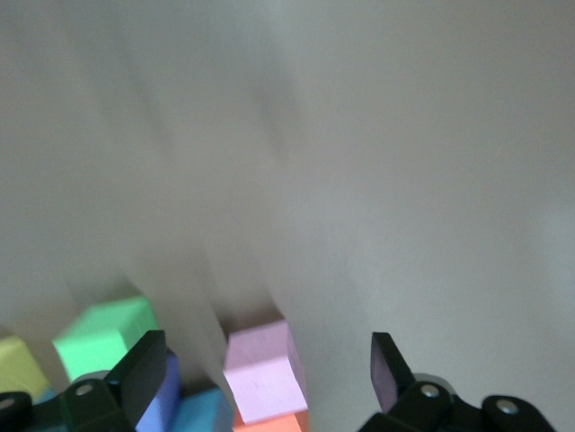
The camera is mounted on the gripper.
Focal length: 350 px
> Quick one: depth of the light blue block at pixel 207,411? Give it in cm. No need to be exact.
36 cm
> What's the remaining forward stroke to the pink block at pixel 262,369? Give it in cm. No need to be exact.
12 cm
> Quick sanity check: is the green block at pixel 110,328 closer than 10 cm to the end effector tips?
no
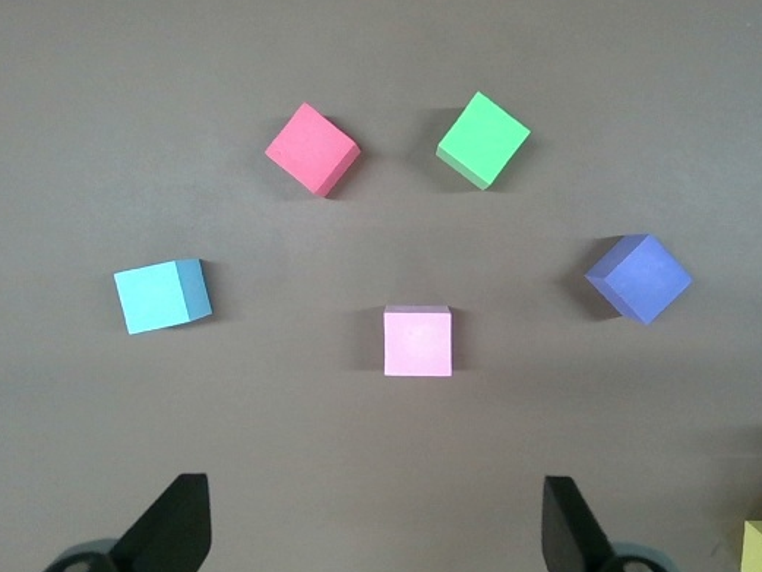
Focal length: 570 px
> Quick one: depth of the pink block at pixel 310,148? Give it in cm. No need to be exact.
51 cm
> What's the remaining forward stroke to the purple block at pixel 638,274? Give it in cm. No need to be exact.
36 cm
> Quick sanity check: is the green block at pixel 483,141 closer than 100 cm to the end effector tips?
yes
